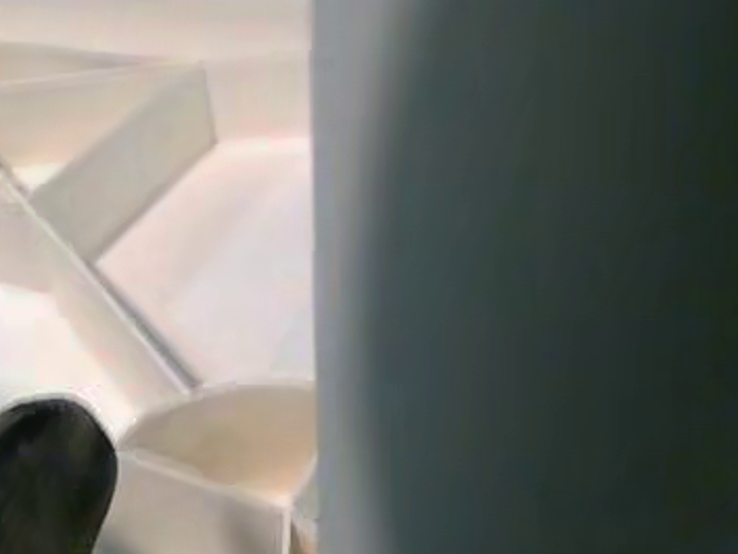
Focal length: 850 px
* **the point at (617, 38) distance from lens (millimetres):** 71
* **the point at (498, 130) distance from lens (millimetres):** 82
* **Euclidean distance the point at (617, 38) to the point at (481, 379) (millimetres):** 38
* **the point at (619, 147)–the point at (26, 412) distance (millimetres):** 68
